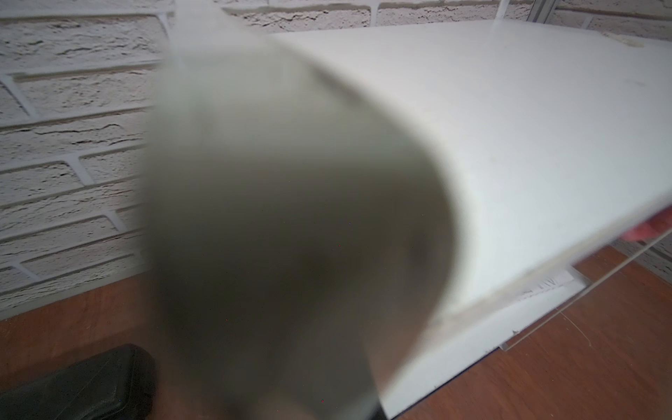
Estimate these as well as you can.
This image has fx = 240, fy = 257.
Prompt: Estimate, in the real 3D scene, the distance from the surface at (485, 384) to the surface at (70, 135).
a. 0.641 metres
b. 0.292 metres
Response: a. 0.641 metres

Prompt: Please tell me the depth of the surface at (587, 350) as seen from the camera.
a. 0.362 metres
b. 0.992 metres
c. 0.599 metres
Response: a. 0.362 metres

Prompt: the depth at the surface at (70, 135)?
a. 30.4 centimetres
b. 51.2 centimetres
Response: a. 30.4 centimetres

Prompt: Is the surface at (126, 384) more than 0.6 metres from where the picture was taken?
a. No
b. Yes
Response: a. No

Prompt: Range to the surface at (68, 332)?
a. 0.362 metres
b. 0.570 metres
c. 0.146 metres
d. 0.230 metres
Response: a. 0.362 metres

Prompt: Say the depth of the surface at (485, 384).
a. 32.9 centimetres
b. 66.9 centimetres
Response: a. 32.9 centimetres

